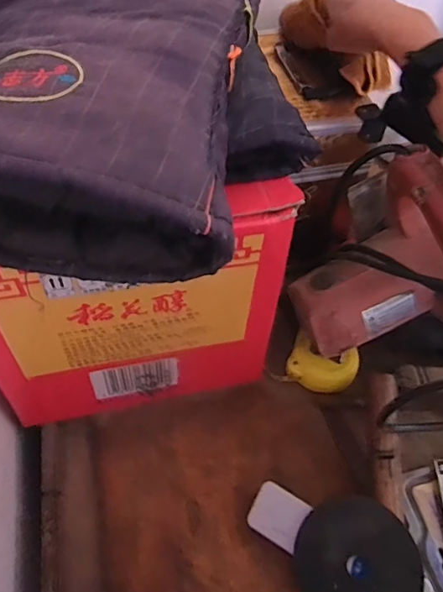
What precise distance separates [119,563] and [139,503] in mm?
47

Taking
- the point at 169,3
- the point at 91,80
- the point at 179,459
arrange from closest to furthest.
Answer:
the point at 91,80, the point at 169,3, the point at 179,459

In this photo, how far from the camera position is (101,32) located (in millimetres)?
273

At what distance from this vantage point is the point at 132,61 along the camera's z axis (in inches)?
10.30

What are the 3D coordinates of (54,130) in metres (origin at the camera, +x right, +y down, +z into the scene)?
(-0.086, -0.085, 0.235)

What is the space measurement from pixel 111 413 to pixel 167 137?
1.101 feet

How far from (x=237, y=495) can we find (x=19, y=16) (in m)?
0.427

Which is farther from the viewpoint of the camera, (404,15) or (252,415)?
(252,415)

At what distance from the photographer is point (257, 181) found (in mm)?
333

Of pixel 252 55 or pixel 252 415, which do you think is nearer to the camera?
pixel 252 55

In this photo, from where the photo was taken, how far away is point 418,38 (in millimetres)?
359

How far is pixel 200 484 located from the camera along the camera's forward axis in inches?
18.36

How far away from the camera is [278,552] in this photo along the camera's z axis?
437 millimetres

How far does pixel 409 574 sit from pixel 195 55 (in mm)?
418

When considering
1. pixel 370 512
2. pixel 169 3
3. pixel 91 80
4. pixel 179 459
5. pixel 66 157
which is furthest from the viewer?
pixel 179 459

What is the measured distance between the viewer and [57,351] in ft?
1.269

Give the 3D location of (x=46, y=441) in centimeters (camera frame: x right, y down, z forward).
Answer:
(-17.2, 14.0, 48.5)

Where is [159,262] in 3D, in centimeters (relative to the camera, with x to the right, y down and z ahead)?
(-3.5, -2.0, 27.0)

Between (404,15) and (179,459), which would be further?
(179,459)

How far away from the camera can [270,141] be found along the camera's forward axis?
1.013ft

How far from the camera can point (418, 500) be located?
1.521 ft

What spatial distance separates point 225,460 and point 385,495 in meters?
0.141

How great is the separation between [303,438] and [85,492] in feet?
0.706
